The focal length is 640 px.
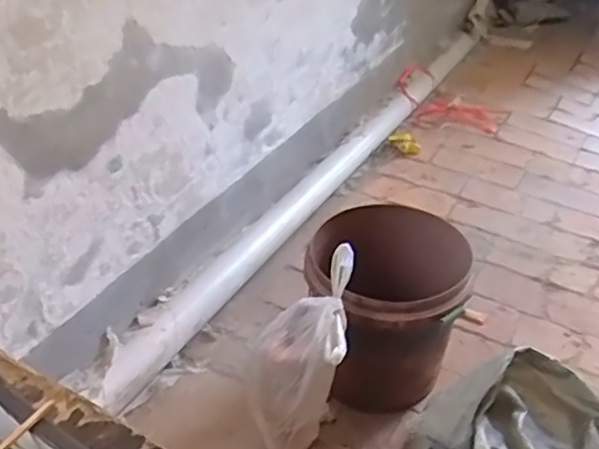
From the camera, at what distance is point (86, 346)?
1003 millimetres

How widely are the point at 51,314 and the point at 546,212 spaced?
119.1cm

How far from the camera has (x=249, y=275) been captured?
1.275 metres

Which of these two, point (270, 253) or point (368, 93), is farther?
point (368, 93)

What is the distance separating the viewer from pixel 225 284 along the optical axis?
1.219 m

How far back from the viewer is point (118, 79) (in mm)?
888

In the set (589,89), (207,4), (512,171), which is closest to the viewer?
(207,4)

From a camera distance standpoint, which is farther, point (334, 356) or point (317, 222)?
point (317, 222)

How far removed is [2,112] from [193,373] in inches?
21.53

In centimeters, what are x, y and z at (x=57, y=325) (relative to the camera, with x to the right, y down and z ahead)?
(-34.9, 14.6, 93.7)

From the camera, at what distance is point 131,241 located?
103.0cm

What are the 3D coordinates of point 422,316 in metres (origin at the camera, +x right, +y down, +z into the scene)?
(0.175, 0.132, 0.904)

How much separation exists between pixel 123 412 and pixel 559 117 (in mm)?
1615

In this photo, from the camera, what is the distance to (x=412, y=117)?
1.833 meters

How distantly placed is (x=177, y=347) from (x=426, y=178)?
0.820 metres

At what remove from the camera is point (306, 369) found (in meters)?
0.870

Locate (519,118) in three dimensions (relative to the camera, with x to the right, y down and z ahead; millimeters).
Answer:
(673, -324, 1931)

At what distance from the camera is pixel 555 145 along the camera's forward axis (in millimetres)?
1817

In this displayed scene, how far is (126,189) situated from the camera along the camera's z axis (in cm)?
97.8

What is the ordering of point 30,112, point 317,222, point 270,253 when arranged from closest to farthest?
point 30,112, point 270,253, point 317,222

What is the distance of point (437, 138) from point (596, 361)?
2.695 ft

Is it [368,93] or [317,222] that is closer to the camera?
[317,222]

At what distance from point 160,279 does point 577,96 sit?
63.28 inches
